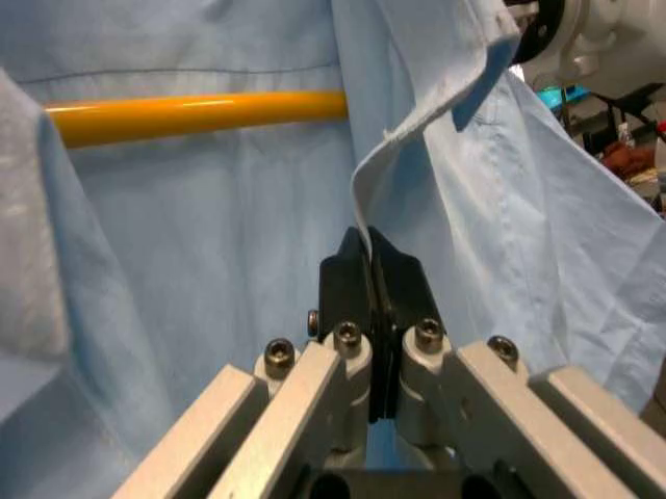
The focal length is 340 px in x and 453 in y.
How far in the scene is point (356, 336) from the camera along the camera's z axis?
3.65 inches

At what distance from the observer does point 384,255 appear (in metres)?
0.125
